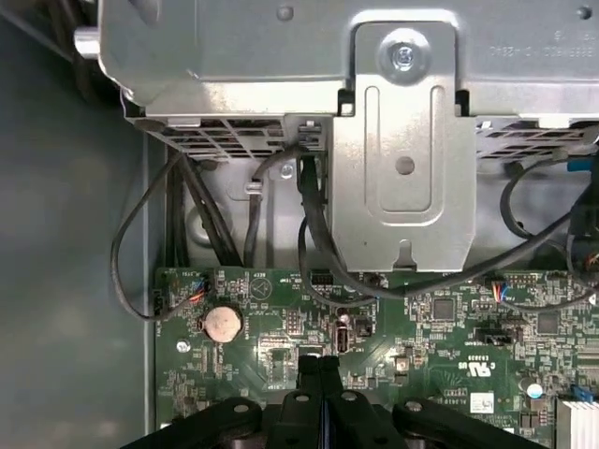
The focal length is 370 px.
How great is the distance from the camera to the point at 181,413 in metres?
0.210

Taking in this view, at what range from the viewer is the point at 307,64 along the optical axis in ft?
0.411

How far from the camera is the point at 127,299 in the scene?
175 millimetres

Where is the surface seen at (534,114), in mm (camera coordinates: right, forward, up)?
(82, 127, 39)

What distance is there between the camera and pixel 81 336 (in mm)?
145

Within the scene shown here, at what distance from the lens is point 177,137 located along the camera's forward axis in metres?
0.163

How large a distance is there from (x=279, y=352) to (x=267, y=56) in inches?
6.01

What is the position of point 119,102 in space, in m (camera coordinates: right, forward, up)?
(-0.075, 0.155, 0.053)

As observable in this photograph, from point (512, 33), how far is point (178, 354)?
21.4 centimetres

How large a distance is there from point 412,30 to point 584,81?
0.061 metres

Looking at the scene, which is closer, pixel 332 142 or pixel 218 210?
pixel 332 142

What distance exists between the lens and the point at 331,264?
142mm

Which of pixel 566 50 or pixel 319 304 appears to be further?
pixel 319 304

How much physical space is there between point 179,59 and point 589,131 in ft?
0.513

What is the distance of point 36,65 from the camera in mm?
119

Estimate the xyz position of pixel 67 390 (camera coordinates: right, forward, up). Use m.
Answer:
(-0.085, 0.136, -0.060)

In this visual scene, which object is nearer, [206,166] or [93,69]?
[93,69]

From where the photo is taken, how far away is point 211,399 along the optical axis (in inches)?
8.25

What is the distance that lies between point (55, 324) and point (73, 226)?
0.117 ft

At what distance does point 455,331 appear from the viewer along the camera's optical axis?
206 millimetres

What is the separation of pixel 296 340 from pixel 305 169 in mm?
107
